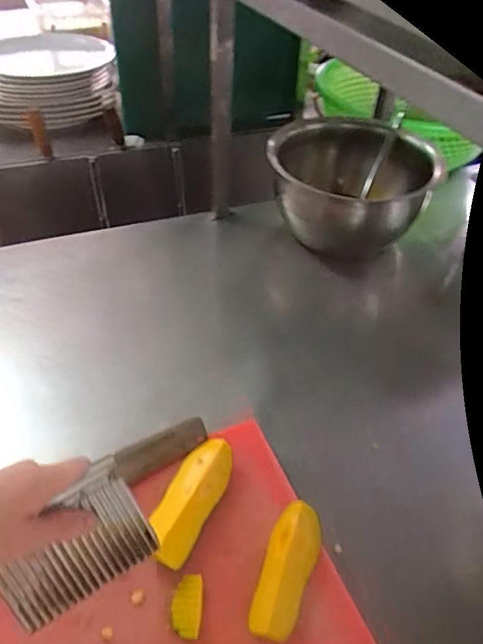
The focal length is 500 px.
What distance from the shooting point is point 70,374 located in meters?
0.74

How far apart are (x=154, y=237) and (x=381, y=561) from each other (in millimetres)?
733

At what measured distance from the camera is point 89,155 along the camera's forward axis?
4.460ft

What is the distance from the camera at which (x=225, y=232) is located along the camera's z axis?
3.586ft

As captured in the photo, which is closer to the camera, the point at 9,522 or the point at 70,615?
the point at 9,522

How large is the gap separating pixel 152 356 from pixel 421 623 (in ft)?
1.68

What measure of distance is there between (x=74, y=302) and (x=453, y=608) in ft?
2.35

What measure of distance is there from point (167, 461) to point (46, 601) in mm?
221

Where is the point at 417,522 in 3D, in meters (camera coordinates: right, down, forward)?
(0.219, 0.250, 0.617)

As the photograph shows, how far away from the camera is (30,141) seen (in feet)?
4.65

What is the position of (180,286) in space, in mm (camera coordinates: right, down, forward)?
(-116, -67, 952)

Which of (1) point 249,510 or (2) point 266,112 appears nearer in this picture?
(1) point 249,510

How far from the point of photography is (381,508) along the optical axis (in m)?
0.62

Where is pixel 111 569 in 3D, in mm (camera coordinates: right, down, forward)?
(-111, 211, 423)

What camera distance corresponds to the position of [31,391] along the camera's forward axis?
27.86 inches

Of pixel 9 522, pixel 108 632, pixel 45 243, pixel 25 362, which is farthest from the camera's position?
pixel 45 243

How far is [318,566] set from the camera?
0.50 meters

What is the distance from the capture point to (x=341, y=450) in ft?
2.16

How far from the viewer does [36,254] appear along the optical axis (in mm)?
922

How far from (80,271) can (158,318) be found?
177mm

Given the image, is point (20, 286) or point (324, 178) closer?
point (20, 286)

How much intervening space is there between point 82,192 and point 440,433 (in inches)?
39.24

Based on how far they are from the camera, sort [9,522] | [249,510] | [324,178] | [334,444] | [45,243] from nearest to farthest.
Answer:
1. [9,522]
2. [249,510]
3. [334,444]
4. [45,243]
5. [324,178]
